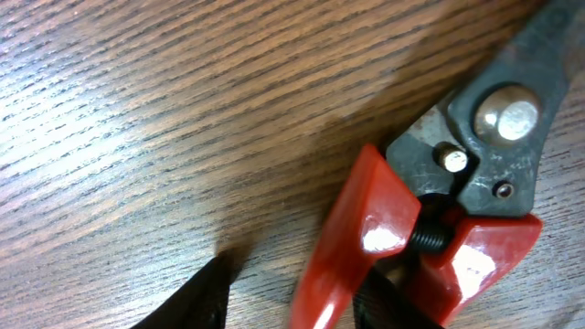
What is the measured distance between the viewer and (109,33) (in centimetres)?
7.1

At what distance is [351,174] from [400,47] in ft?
0.111

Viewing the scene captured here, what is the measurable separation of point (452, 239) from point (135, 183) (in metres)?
0.089

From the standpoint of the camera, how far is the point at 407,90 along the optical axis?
0.250 ft

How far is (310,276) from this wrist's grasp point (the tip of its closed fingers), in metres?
0.012

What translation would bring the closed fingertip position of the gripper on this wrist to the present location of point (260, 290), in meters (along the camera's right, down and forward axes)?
(-0.010, 0.008, 0.006)

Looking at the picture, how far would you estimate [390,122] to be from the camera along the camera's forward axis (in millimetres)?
79

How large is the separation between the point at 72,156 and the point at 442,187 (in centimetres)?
10.1

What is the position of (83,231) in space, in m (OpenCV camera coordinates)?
(-0.064, 0.021, 0.092)

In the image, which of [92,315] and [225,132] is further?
[92,315]

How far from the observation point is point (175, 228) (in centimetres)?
9.2

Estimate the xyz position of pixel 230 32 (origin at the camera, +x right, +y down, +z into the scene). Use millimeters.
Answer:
(-14, -32, 72)

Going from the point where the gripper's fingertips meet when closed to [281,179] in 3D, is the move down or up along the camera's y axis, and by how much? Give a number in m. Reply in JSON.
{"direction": "up", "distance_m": 0.030}

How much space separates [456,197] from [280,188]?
4.6cm

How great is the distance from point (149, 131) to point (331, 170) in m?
0.051

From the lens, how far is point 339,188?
0.086m

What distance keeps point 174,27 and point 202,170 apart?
0.037m

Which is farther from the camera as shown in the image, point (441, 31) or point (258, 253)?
point (258, 253)

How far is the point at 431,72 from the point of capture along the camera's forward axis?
0.245ft

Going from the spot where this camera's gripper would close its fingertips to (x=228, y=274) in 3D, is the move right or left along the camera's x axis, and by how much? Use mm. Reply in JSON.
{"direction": "left", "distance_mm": 19}

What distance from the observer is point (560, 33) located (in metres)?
0.064

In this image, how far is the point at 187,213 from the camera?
8.9 cm

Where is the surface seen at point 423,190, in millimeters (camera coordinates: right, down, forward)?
(34, 7, 75)

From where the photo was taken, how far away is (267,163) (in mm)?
84
